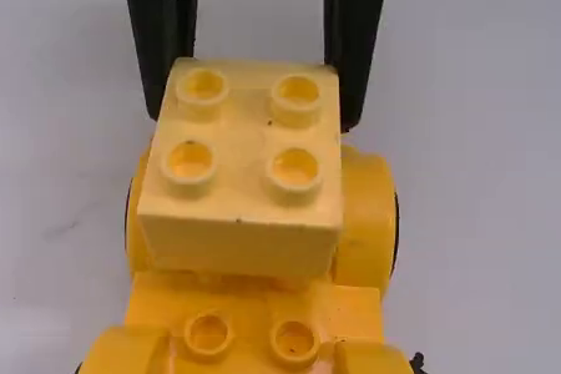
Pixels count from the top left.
> open gripper how much for the paler yellow four-stud brick?
1. 3.2 cm
2. 2.2 cm
3. 4.7 cm
4. 7.0 cm
1.
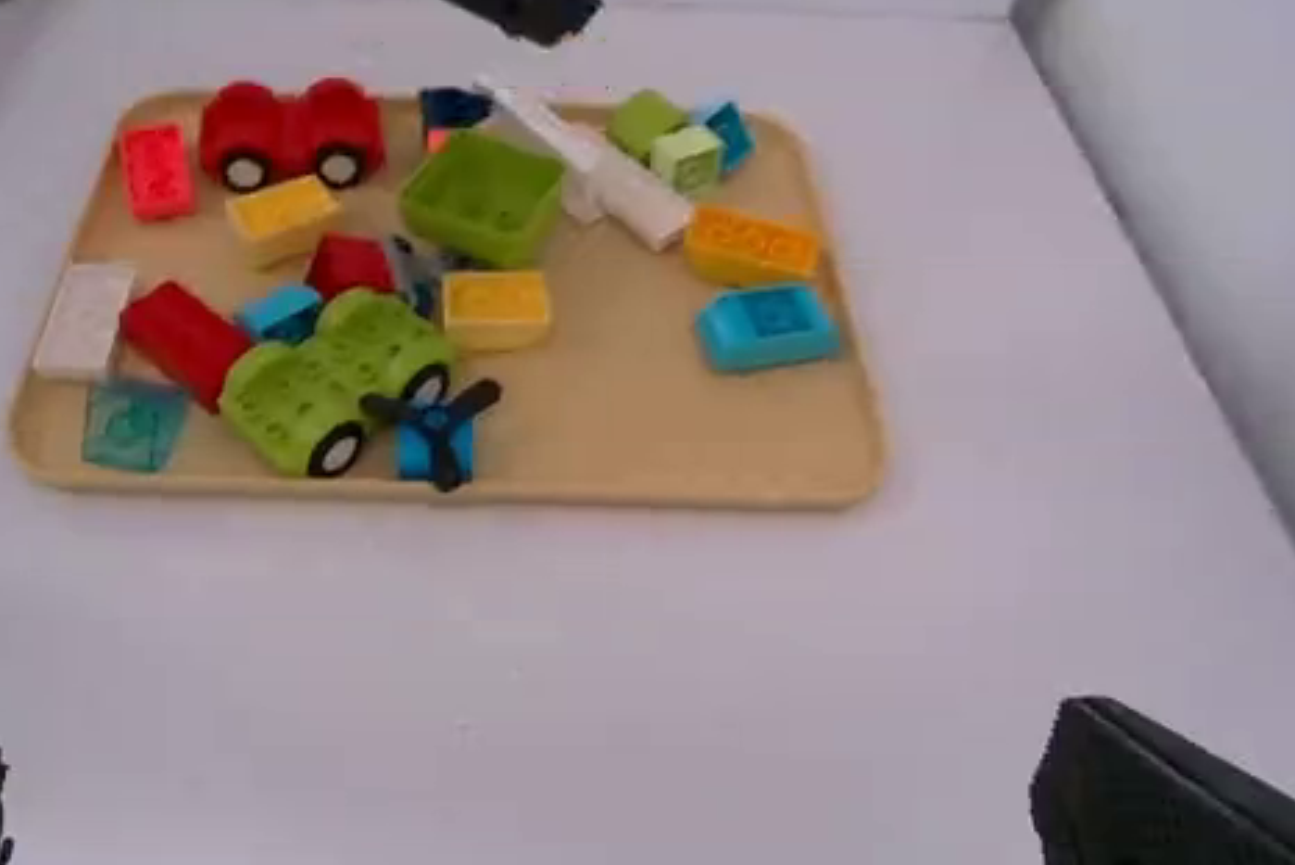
> open gripper how much for the green open box?
1. 11.2 cm
2. 7.0 cm
2.
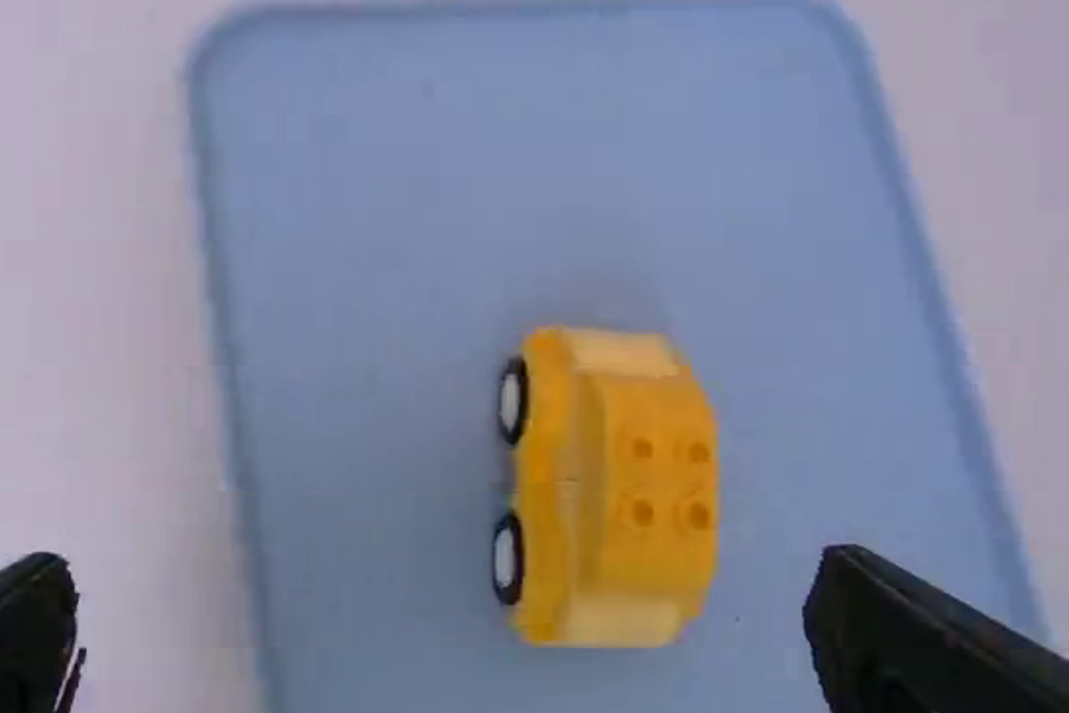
> open gripper how much for the yellow taxi?
1. 9.0 cm
2. 13.6 cm
3. 6.0 cm
4. 20.4 cm
3.
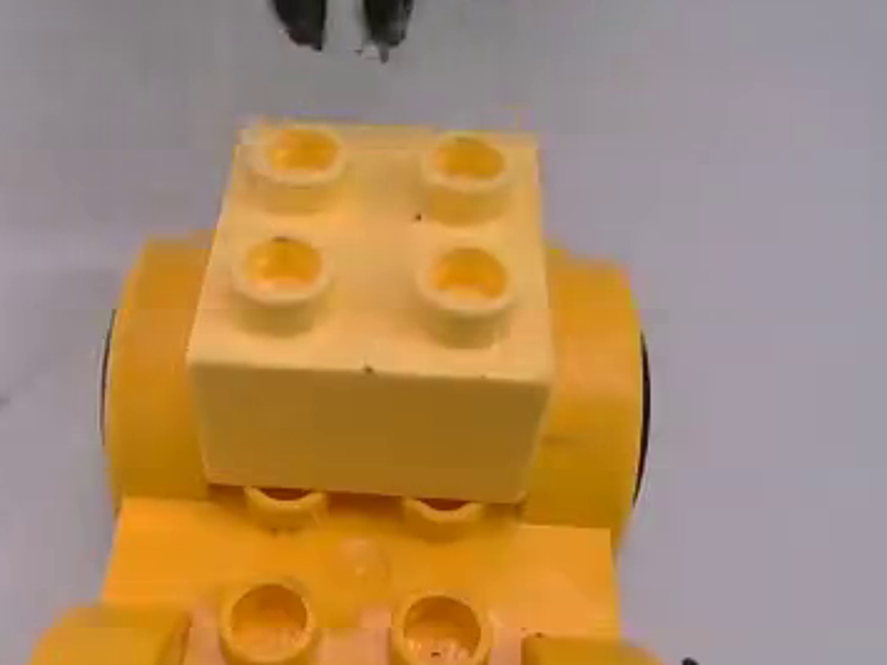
> open gripper how much for the pale yellow four-stud block?
1. 5.8 cm
2. 10.4 cm
3. 3.2 cm
3.
